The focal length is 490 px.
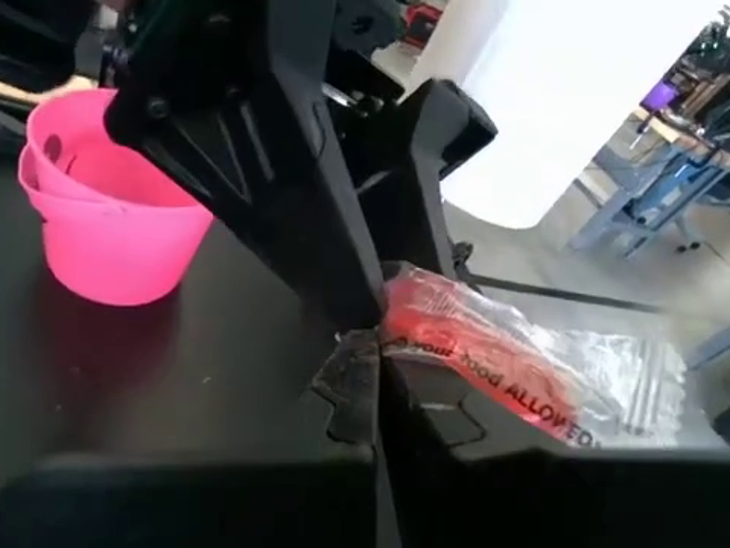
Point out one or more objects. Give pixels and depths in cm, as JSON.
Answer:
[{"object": "red sweet", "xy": [504, 366], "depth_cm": 10.3}]

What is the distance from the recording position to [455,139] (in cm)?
16.6

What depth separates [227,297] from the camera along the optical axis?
42.7 cm

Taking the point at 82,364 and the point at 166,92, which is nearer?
the point at 166,92

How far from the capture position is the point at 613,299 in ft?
9.420

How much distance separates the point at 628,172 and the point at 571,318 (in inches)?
43.74

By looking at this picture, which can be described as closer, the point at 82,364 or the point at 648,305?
the point at 82,364

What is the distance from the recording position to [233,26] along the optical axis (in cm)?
10.5

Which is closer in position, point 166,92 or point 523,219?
point 166,92

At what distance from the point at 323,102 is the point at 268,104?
0.012 m

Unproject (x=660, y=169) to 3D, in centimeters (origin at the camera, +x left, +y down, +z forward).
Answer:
(-169.2, -60.0, 298.6)

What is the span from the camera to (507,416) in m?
0.068

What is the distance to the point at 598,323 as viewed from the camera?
2.584m

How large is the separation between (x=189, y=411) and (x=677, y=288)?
379.7 centimetres

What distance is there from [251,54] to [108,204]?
0.747ft

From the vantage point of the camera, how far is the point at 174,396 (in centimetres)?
33.8

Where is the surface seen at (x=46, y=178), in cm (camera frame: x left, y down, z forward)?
(19.5, -5.8, 28.4)

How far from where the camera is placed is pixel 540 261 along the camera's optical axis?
9.138ft
